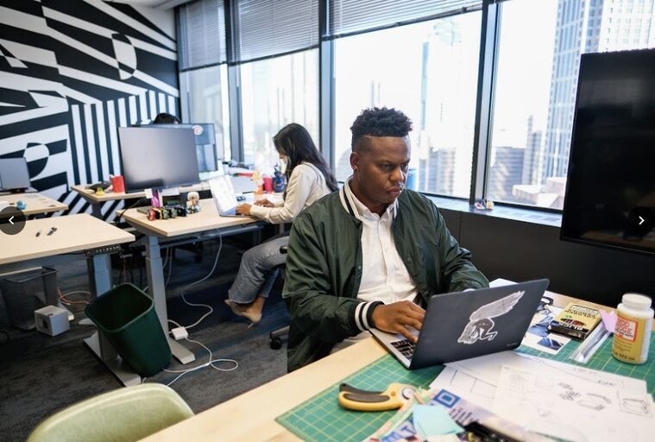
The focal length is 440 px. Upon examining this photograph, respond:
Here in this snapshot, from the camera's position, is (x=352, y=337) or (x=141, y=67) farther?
(x=141, y=67)

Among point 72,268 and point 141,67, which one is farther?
point 141,67

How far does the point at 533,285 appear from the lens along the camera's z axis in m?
0.96

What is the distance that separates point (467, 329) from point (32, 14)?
565 centimetres

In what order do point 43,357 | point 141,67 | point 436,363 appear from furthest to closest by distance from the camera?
point 141,67 → point 43,357 → point 436,363

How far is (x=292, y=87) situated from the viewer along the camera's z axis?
14.1 ft

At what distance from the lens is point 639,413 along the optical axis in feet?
2.67

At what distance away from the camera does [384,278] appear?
1406 millimetres

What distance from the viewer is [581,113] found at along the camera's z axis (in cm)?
147

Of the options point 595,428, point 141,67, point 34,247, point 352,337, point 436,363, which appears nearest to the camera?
point 595,428

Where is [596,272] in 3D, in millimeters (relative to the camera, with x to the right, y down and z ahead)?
(1234, 235, 2010)

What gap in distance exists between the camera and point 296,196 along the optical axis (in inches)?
105

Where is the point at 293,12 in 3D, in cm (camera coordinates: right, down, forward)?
(-31, -193, 406)

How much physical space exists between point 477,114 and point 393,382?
2229mm

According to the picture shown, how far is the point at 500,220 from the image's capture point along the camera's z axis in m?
2.39

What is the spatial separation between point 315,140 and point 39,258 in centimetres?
258

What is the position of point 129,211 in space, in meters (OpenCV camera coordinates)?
(-1.26, -0.06, 2.79)

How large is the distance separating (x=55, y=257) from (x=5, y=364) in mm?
928

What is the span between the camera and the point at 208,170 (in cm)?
412

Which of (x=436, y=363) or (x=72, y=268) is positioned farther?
(x=72, y=268)

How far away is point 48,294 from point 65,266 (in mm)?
1435

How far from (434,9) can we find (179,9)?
391cm

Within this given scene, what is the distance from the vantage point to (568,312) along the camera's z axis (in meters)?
1.28
